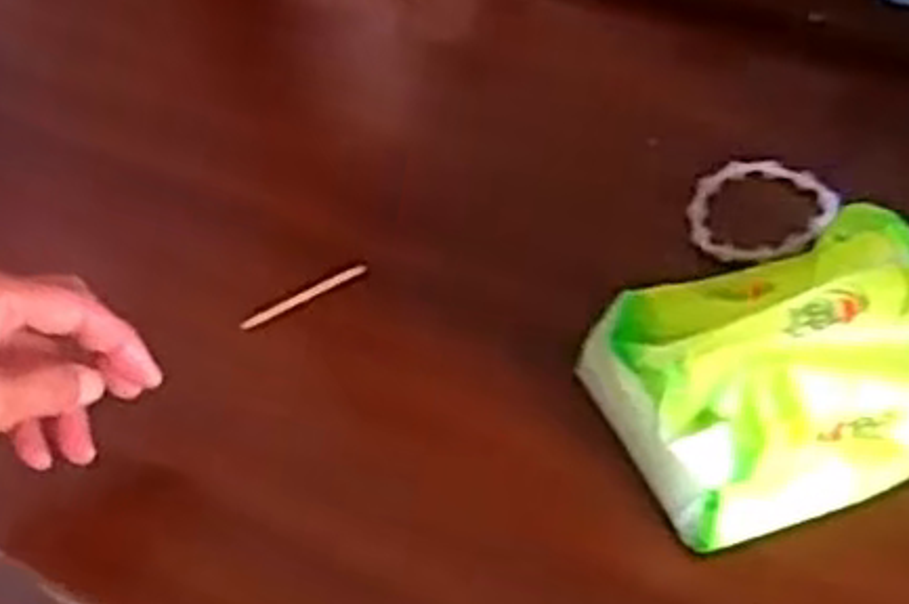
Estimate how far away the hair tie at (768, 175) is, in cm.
60.4
